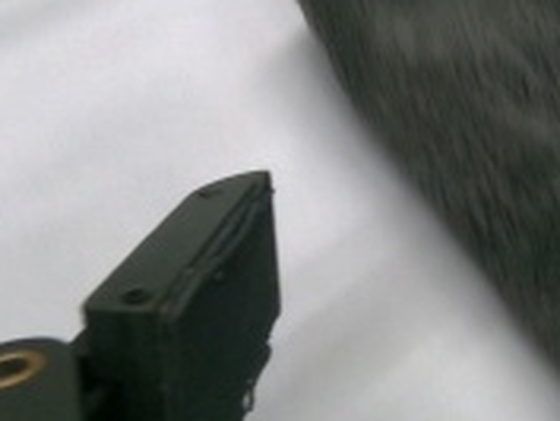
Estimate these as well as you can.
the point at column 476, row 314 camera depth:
0.143 m
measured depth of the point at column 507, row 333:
0.141 m
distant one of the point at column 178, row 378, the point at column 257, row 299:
the point at column 257, row 299
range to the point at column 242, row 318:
0.080 m
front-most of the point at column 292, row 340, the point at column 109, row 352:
the point at column 109, row 352
